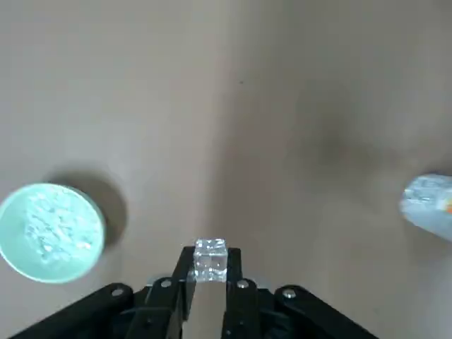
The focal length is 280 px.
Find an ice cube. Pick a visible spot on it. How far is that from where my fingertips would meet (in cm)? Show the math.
Where the fingertips would meet: at (212, 262), depth ≈ 15.6 cm
Ice cube: at (210, 258), depth ≈ 13.1 cm
Forward = object depth − fingertip depth = 13.1 − 15.6 = -2.5 cm
Right of the fingertips ≈ 0.0 cm
Down from the fingertips ≈ -1.0 cm
Straight-line distance = √(forward² + right² + down²) = √((-2.5)² + 0.0² + (-1.0)²) = 2.7 cm
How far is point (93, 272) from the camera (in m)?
0.426
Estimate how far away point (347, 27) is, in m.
0.405
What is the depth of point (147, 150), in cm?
40.7
